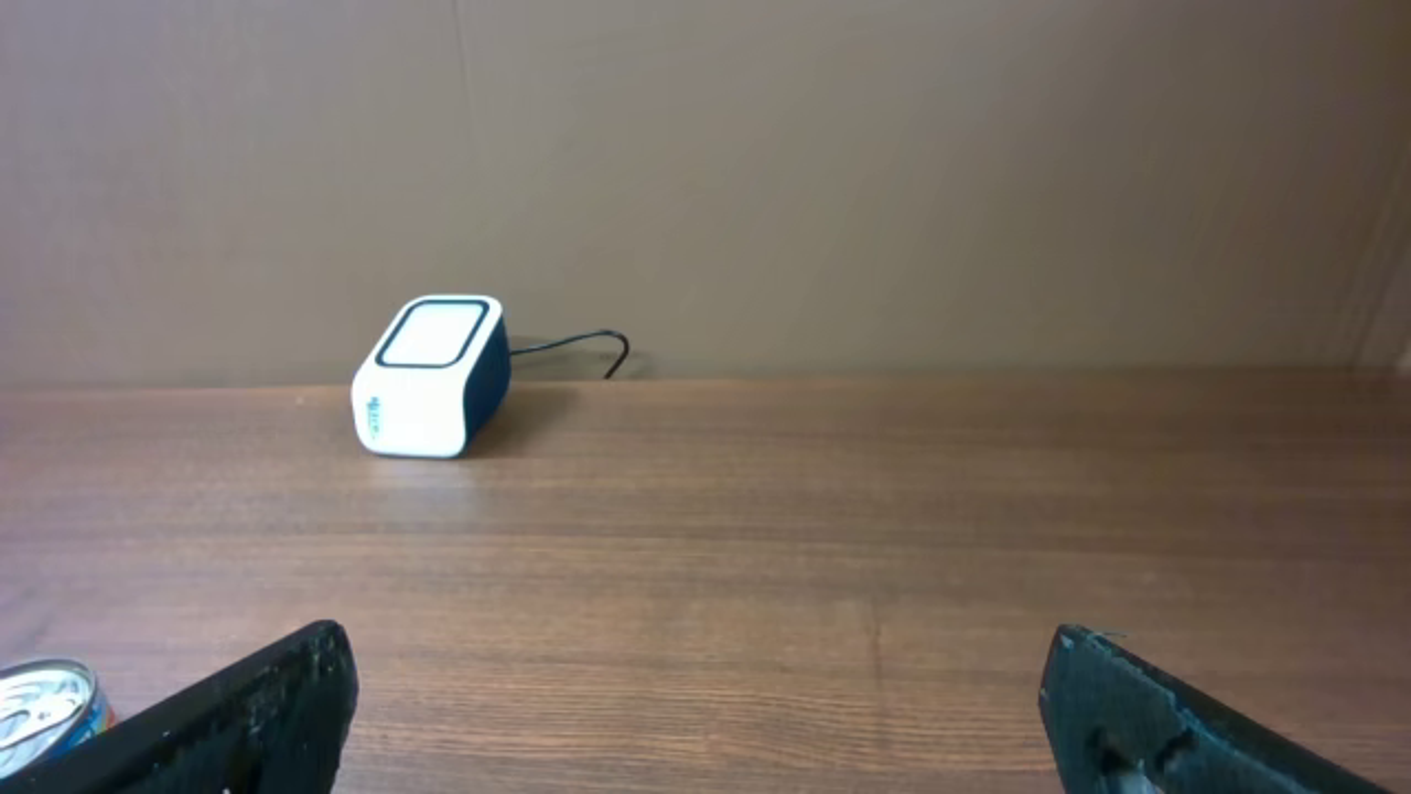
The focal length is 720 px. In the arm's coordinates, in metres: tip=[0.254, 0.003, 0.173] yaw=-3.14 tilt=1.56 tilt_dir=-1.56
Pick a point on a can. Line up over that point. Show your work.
Can: pixel (56, 713)
Spot straight below the gripper: below the image
Gap right in the image ≈ -0.269 m
Gap up in the image ≈ 0.131 m
Image right, in the arm's axes = (cos(yaw), sin(yaw)) = (cos(-3.14), sin(-3.14)) = (-1.000, -0.002)
Image up, in the arm's axes = (-sin(yaw), cos(yaw)) = (0.002, -1.000)
Move = gap right * image right + gap up * image up = -0.269 * (-1.000, -0.002) + 0.131 * (0.002, -1.000) = (0.269, -0.130) m
Target = tip + move = (0.254, 0.003) + (0.269, -0.130) = (0.523, -0.127) m
Distance to move = sqrt(0.269^2 + (-0.130)^2) = 0.299 m
Lined up before moving (within 0.02 m)? 0.299 >= 0.02, so no
